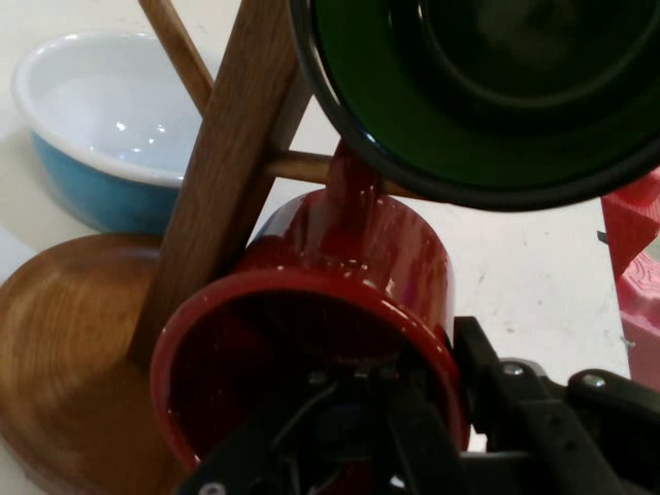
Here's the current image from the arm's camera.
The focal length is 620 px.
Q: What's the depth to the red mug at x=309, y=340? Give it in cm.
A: Approximately 24.0 cm.
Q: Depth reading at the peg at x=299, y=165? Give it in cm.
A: Approximately 18.3 cm.
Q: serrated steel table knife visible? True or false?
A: False.
